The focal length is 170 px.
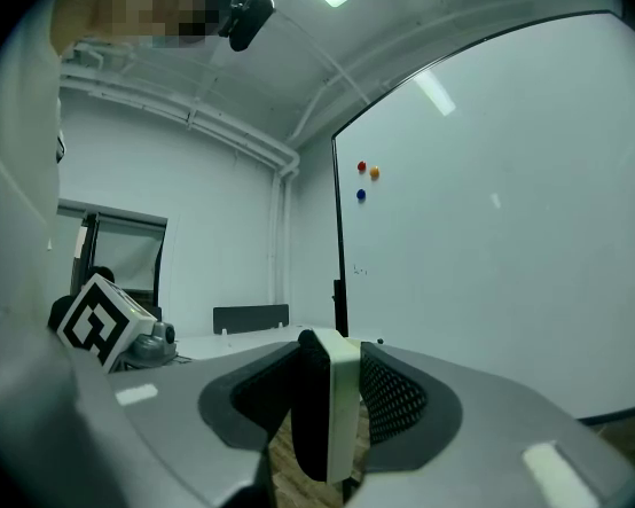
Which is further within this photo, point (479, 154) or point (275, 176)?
point (275, 176)

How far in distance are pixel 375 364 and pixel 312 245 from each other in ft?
6.546

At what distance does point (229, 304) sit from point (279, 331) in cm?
58.0

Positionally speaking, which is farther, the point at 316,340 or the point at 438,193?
the point at 438,193

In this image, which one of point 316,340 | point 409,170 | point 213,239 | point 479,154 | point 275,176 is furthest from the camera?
point 275,176

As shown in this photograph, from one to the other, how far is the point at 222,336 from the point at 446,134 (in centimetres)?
185.9

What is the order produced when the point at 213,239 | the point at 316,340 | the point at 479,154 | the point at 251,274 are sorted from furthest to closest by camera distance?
1. the point at 251,274
2. the point at 213,239
3. the point at 479,154
4. the point at 316,340

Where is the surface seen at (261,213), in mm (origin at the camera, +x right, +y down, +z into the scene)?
(-697, -503, 2116)

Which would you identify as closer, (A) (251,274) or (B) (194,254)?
(B) (194,254)

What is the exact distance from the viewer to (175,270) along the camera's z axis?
4.486 ft

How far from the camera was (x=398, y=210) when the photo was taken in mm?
372

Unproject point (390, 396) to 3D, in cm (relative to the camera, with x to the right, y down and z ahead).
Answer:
(3.1, 6.2, 5.8)

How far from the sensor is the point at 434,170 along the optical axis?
0.303m

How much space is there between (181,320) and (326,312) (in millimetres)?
1403

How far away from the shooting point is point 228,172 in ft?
6.184

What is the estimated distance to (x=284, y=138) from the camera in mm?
2238

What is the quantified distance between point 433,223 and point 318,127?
2.501m

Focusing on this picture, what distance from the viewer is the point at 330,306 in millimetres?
1716

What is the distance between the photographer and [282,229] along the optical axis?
227.6 centimetres

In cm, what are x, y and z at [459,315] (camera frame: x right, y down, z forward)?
(25.1, 10.9, 23.9)

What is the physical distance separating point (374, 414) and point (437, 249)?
0.319 meters

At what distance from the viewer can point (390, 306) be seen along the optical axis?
360 millimetres

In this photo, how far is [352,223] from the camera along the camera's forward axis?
49.0cm
